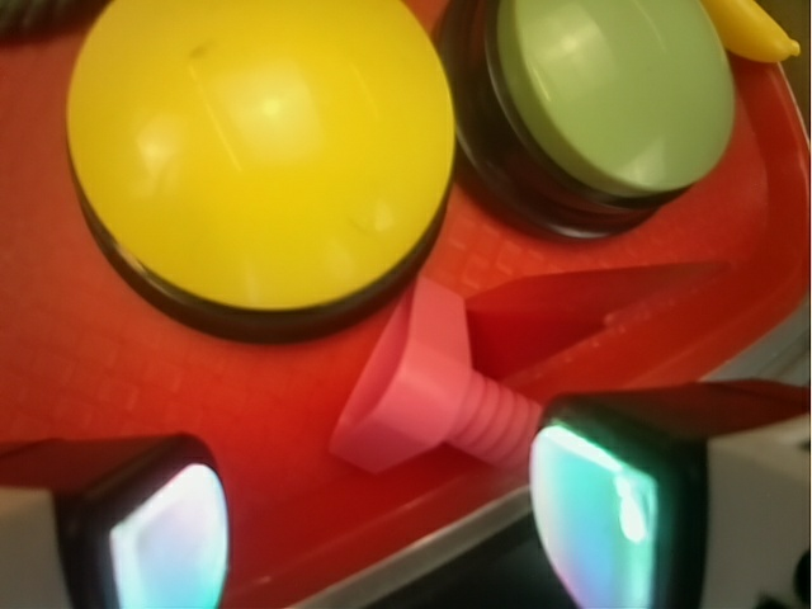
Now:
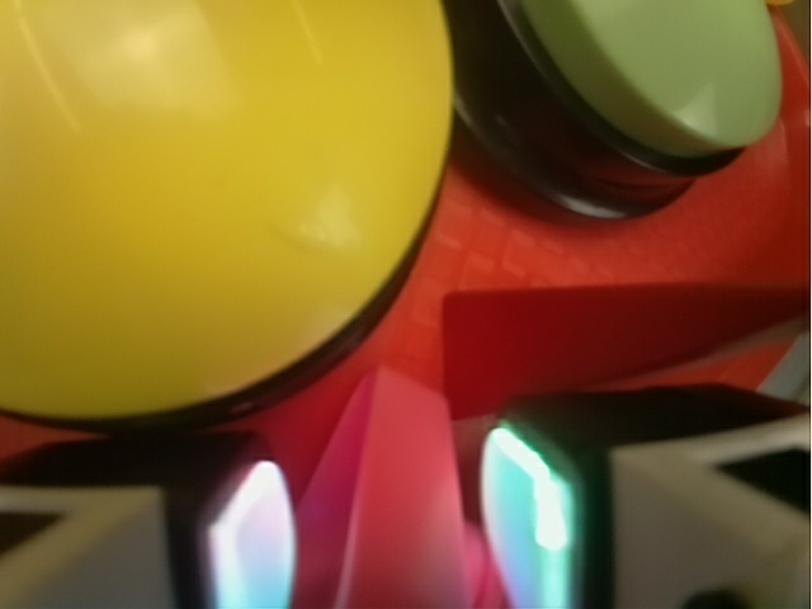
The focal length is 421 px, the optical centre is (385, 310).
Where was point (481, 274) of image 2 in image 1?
[478, 269]
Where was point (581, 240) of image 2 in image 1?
[559, 252]
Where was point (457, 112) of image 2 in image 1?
[467, 156]
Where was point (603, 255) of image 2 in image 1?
[576, 265]
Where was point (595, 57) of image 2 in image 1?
[551, 129]
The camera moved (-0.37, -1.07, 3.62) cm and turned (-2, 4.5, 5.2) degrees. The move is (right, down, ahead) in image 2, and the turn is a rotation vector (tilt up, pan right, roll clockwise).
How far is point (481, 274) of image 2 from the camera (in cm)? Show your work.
In image 1: (478, 269)
Lens distortion: small
With the camera's turn undone = (478, 269) rotated by (2, -4.5, -5.2) degrees = (440, 248)
Disparity in x = 440 − 481 = -41 px
Pixels from centre = 440 − 385 = 55 px
Depth = (focal length × move right − pixels from centre × move ahead) / disparity = (421 × (-0.37) − 55 × 3.62) / (-41) = (-155.77 − 199.1) / (-41) = -354.87 / (-41) = 8.7 cm
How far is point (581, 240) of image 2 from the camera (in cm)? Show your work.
In image 1: (559, 252)
Lens distortion: small
With the camera's turn undone = (559, 252) rotated by (2, -4.5, -5.2) degrees = (516, 225)
Disparity in x = 516 − 581 = -65 px
Pixels from centre = 516 − 385 = 131 px
Depth = (focal length × move right − pixels from centre × move ahead) / disparity = (421 × (-0.37) − 131 × 3.62) / (-65) = (-155.77 − 474.22) / (-65) = -629.99 / (-65) = 9.7 cm
